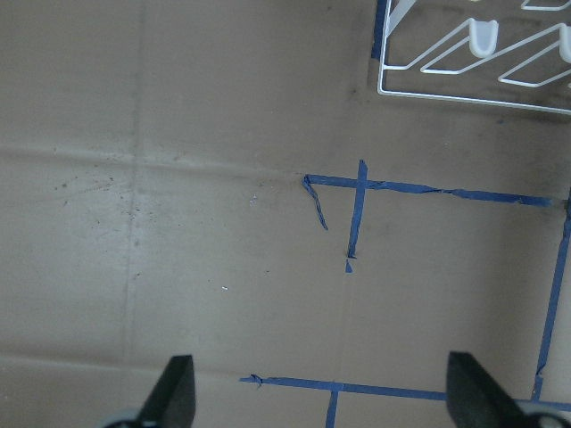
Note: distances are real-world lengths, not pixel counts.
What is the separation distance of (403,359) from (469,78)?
0.33m

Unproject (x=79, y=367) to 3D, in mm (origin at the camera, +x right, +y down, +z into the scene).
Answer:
(-246, 182, 490)

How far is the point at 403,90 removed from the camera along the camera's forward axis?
453 mm

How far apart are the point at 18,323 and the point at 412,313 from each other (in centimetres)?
46.0

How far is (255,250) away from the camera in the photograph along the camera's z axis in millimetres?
474

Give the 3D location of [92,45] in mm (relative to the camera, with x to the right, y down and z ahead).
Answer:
(-210, -182, 446)

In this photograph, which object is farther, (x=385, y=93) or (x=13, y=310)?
(x=13, y=310)

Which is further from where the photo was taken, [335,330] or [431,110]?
[335,330]

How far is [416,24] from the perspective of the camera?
1.459 ft

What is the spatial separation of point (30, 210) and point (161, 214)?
0.15 m

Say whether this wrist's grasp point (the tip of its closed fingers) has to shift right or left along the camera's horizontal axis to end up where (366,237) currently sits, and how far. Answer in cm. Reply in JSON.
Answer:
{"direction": "right", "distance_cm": 7.8}

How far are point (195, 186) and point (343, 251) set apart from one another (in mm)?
183

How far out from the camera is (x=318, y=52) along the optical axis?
0.45 meters

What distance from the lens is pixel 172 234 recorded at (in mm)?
471

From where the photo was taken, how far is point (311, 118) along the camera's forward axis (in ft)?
1.50

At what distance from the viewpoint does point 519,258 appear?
476 millimetres

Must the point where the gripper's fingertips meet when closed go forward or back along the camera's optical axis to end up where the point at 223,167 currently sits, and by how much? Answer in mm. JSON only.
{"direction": "forward", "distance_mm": 302}

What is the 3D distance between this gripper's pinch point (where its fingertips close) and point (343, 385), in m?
0.37

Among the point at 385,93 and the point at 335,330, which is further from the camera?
the point at 335,330

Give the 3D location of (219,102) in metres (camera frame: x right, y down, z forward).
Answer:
(-0.074, -0.122, 0.454)

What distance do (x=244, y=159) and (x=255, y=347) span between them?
0.720 feet

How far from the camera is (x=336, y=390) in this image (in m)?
0.49

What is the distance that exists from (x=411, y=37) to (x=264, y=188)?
0.23 meters

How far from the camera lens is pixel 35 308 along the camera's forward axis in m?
0.48

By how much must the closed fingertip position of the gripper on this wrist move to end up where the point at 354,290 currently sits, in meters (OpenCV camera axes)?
(0.066, 0.030, 0.320)
